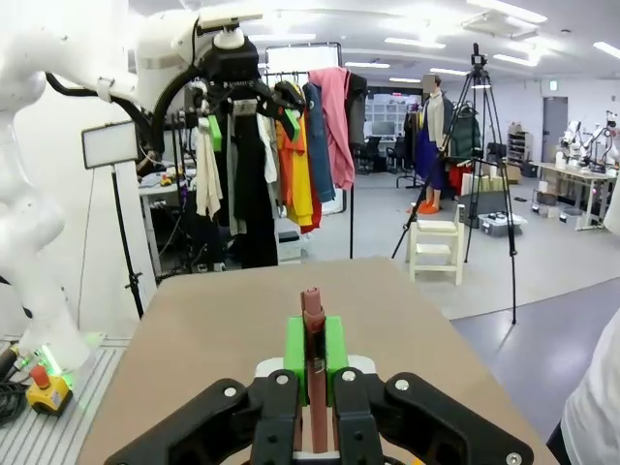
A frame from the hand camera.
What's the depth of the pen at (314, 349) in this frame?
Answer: About 0.14 metres
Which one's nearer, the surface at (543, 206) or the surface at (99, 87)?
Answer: The surface at (99, 87)
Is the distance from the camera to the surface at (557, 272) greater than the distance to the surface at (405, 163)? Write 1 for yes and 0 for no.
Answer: 0
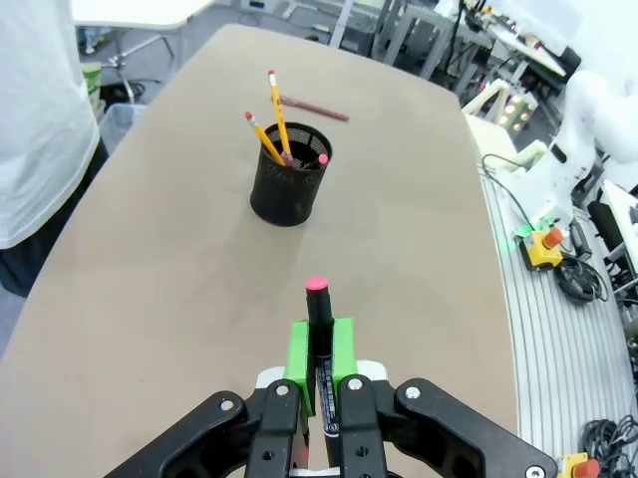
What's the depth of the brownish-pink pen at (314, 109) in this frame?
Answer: About 0.61 metres
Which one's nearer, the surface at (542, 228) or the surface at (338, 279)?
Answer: The surface at (338, 279)
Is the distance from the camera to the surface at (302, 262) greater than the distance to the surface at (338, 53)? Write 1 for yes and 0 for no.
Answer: 0
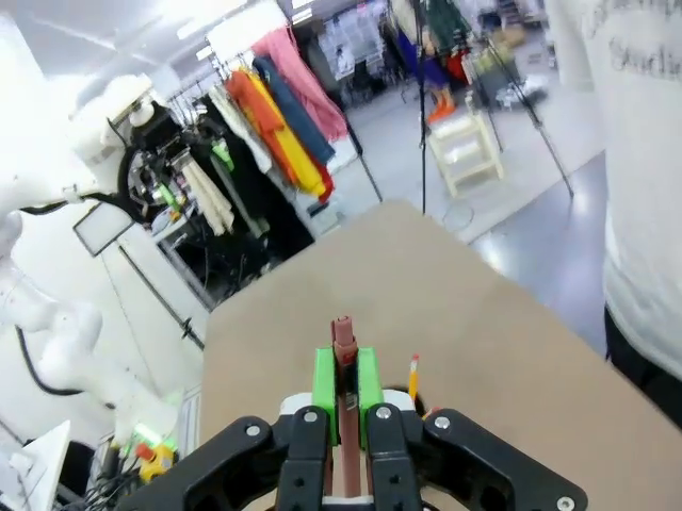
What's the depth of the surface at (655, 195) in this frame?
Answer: About 0.32 metres
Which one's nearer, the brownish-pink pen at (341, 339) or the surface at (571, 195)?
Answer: The brownish-pink pen at (341, 339)
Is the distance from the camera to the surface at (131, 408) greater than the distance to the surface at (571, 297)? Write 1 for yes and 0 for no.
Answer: 0
